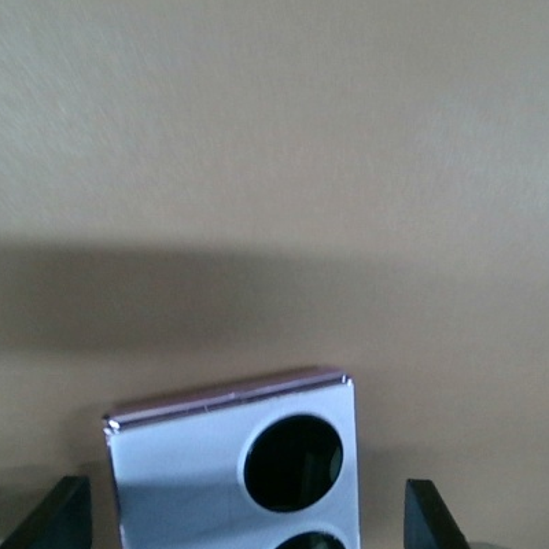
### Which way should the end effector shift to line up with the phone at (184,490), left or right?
Left, I think.

